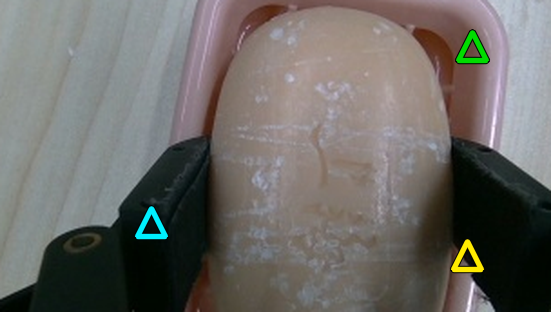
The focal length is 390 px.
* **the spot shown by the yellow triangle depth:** 0.082 m.
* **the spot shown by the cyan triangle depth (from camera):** 0.066 m.
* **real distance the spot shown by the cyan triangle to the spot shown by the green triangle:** 0.099 m.
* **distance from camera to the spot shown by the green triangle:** 0.111 m.
